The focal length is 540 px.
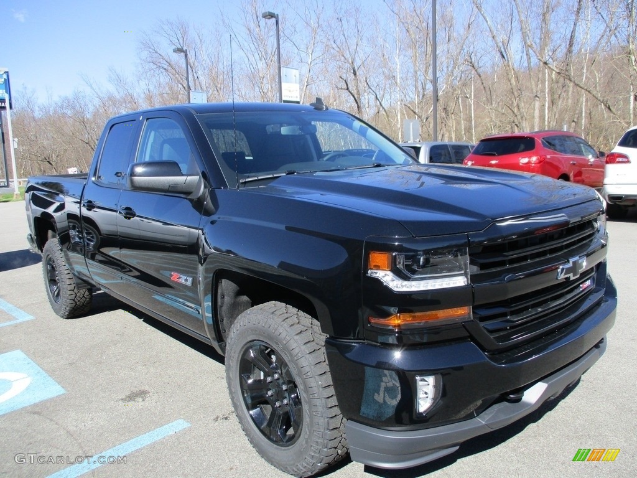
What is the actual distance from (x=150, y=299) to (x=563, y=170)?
9734mm

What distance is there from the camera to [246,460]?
282 centimetres

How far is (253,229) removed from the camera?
8.78ft

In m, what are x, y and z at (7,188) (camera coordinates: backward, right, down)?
(-26.23, -15.16, -2.47)

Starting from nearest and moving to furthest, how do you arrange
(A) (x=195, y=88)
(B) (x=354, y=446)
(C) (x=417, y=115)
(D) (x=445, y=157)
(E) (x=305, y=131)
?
(B) (x=354, y=446), (E) (x=305, y=131), (A) (x=195, y=88), (D) (x=445, y=157), (C) (x=417, y=115)

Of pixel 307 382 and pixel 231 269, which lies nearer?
pixel 307 382

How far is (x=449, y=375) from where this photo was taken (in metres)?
2.05

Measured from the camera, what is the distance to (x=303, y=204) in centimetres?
253

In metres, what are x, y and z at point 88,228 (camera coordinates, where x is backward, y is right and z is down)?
(-4.51, -1.93, -0.09)

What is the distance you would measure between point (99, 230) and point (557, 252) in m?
3.38

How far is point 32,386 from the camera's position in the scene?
3881mm

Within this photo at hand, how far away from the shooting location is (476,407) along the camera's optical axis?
2156 mm

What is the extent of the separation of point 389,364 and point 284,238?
0.78 m

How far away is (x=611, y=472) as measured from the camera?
8.32 feet

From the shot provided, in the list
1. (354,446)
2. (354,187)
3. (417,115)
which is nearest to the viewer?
(354,446)

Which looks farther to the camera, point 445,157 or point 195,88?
point 445,157

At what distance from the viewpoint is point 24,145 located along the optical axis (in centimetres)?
3731

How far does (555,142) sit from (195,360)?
9816mm

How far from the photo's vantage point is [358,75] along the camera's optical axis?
32.8 m

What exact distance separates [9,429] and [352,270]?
253 cm

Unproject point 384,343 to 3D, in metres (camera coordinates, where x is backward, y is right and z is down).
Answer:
(-2.09, 0.26, 0.41)

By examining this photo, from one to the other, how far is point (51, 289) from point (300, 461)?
13.9 ft

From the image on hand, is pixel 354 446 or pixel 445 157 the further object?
pixel 445 157
